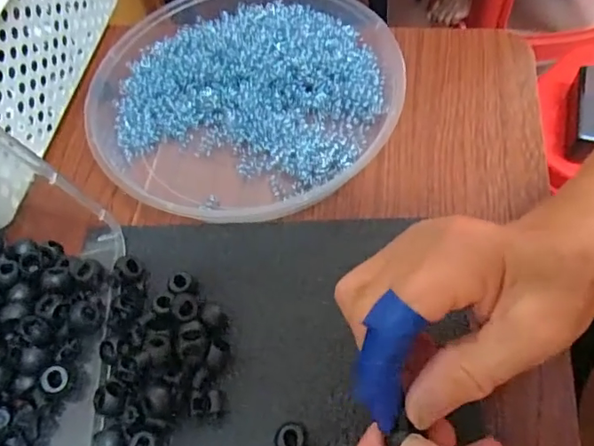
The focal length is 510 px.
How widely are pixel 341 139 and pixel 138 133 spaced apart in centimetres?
15.9

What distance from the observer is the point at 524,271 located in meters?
0.196

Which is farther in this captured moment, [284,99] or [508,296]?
[284,99]

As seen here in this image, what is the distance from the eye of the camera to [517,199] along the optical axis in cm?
34.2

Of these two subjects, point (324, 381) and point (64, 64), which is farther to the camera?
point (64, 64)

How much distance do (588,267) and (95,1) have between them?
43.9 centimetres

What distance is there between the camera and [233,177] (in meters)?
0.375

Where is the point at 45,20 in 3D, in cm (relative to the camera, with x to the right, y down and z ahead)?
(-19.2, -15.5, 38.5)

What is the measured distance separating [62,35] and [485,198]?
0.350 meters

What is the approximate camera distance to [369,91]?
0.383 m

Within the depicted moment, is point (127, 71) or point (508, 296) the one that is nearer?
point (508, 296)

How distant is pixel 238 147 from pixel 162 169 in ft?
0.195

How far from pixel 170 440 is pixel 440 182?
239 millimetres

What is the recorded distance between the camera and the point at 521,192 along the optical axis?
1.131 ft

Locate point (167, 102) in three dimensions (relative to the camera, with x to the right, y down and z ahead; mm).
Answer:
(-103, -96, 403)

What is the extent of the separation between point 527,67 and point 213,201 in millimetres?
268

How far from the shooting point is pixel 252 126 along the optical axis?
1.248 feet

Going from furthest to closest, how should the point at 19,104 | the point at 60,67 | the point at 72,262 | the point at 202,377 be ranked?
the point at 60,67, the point at 19,104, the point at 72,262, the point at 202,377

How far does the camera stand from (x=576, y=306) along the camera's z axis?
0.654 feet

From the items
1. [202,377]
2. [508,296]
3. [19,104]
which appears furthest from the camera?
[19,104]

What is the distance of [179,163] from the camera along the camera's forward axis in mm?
386

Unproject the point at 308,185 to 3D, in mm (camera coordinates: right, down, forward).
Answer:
(8, -27, 358)

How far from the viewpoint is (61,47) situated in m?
0.406
